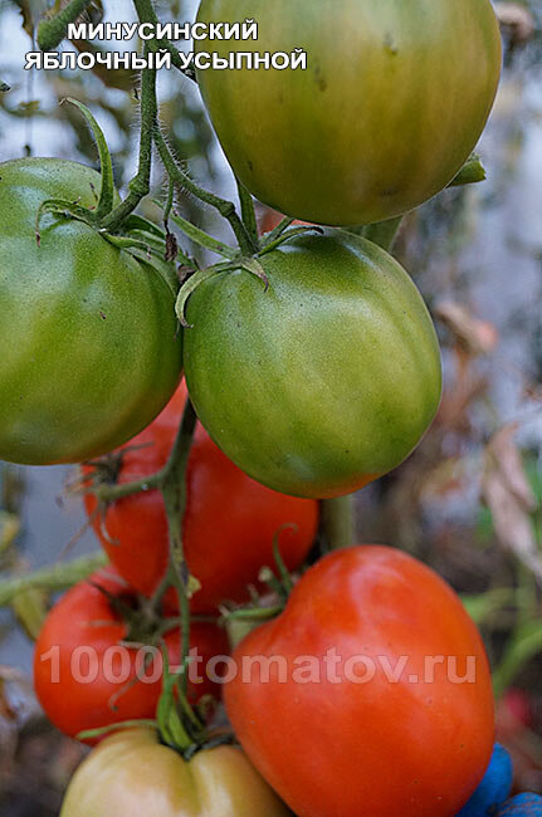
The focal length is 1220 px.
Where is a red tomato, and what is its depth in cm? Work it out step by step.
Position in the image: (209, 518)
Edges: (86, 470), (307, 553)
Size in pixels = √((307 - 86)² + (553 - 470)²) = 236 px
True size ≈ 7.5 cm
Depth = focal length × true size / size in pixels = 1220 × 7.5 / 236 = 38.8 cm
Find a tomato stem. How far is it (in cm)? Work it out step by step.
Position in the image: (175, 518)
Edges: (185, 691), (188, 400)
Size in pixels = √((188 - 185)² + (691 - 400)²) = 291 px
True size ≈ 8.9 cm
Depth = focal length × true size / size in pixels = 1220 × 8.9 / 291 = 37.3 cm
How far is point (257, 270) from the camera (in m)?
0.303
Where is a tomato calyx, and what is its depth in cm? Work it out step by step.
Position in the image: (235, 263)
Edges: (177, 296), (317, 226)
Size in pixels = √((317 - 177)² + (296 - 226)²) = 157 px
True size ≈ 4.0 cm
Depth = focal length × true size / size in pixels = 1220 × 4.0 / 157 = 31.1 cm
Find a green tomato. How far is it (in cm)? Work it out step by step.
Position in the image: (313, 365)
Edges: (276, 252), (353, 490)
Size in pixels = √((353 - 276)² + (490 - 252)²) = 250 px
True size ≈ 6.3 cm
Depth = focal length × true size / size in pixels = 1220 × 6.3 / 250 = 30.7 cm
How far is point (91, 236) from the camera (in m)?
0.305
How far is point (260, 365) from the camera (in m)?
0.298
